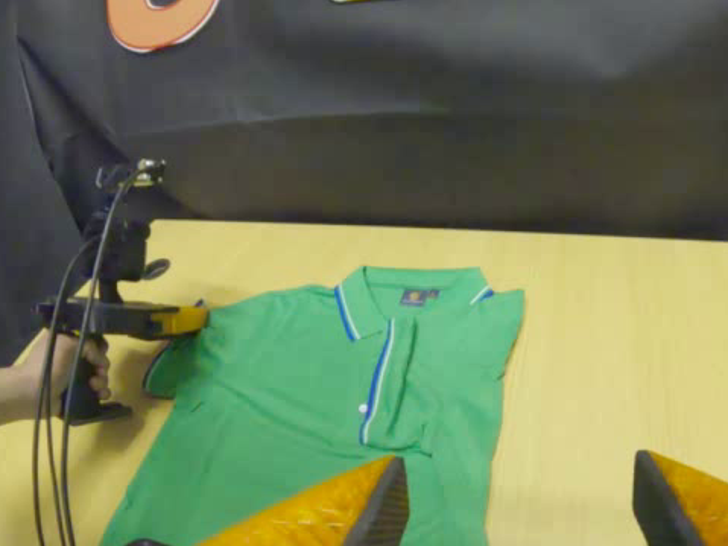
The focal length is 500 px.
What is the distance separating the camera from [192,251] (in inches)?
29.60

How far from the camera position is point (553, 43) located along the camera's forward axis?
0.441 m

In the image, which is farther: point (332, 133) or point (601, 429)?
point (332, 133)

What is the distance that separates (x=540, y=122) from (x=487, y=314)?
25.7 cm

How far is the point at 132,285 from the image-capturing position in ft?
2.323

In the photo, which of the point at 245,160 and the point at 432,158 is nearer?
the point at 432,158

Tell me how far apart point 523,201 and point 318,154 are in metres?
0.287

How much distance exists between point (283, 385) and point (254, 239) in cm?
34.4

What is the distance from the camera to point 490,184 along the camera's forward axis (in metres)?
0.589

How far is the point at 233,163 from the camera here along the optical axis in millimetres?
720

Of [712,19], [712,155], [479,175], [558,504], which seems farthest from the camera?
[479,175]

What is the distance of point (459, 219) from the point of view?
64.4 centimetres

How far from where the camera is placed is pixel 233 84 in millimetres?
629

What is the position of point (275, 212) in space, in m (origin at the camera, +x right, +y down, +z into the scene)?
(-0.142, -0.105, 0.756)

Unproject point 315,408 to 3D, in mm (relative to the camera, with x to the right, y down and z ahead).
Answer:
(-49, 133, 419)

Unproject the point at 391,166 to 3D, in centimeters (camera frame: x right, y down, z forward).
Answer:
(3.1, -15.7, 62.7)

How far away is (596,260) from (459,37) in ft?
1.111

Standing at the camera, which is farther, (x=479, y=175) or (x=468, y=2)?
(x=479, y=175)

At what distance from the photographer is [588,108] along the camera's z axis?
472 mm

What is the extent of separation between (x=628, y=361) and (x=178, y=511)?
0.435 metres

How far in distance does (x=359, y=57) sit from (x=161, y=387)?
48.0 cm

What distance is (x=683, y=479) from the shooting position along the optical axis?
10.2 centimetres

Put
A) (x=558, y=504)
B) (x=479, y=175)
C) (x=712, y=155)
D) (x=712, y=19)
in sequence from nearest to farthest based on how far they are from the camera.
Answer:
(x=558, y=504) < (x=712, y=19) < (x=712, y=155) < (x=479, y=175)
